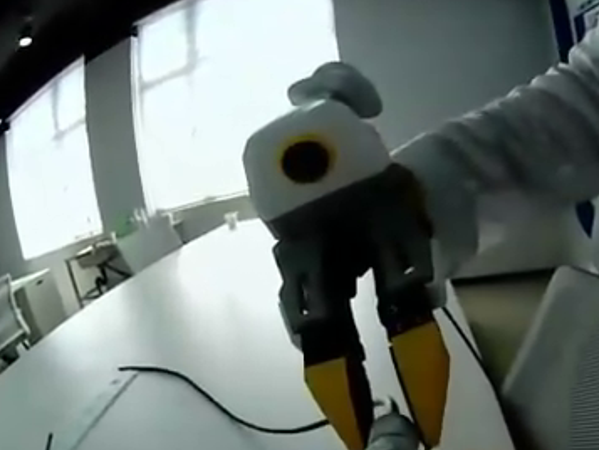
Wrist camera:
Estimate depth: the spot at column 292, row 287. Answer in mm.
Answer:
About 183mm from the camera.
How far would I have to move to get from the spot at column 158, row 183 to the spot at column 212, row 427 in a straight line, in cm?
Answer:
Roughly 285.4cm in a straight line.
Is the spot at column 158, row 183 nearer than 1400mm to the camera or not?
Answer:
No.
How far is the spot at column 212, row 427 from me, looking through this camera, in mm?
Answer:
I'd estimate 384mm.
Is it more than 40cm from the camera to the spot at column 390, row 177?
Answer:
No.
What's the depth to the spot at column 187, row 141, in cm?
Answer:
About 276.7cm.
